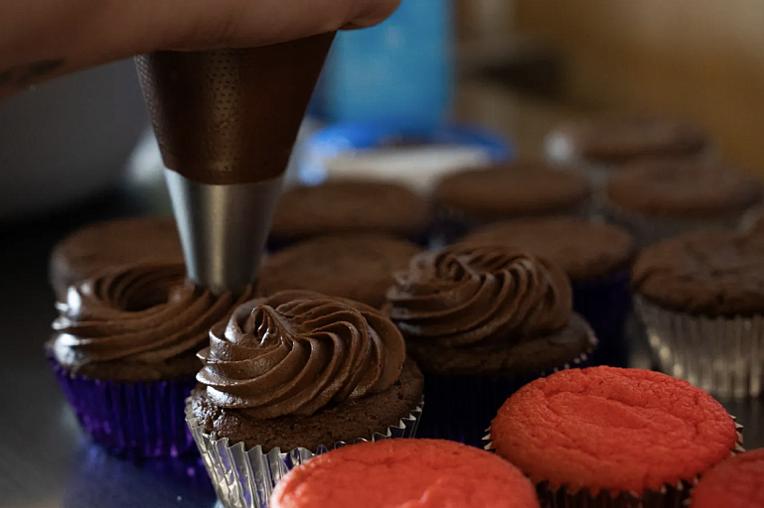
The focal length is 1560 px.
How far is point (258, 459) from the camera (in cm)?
46.0
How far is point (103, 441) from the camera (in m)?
0.52
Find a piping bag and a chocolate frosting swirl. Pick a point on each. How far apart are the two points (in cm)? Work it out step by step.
Piping bag: at (228, 146), depth ≈ 45.2 cm
Chocolate frosting swirl: at (300, 354), depth ≈ 45.1 cm
Offset across the image ≈ 6.4 cm
Depth offset = 45.2 - 45.1 = 0.1 cm
Straight-line distance = sqrt(offset across the image^2 + depth offset^2) = sqrt(6.4^2 + 0.1^2) = 6.4 cm
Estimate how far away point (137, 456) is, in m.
0.52
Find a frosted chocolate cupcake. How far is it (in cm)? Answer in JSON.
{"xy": [296, 391], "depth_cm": 45.0}
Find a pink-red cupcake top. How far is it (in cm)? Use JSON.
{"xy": [401, 506], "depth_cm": 40.4}
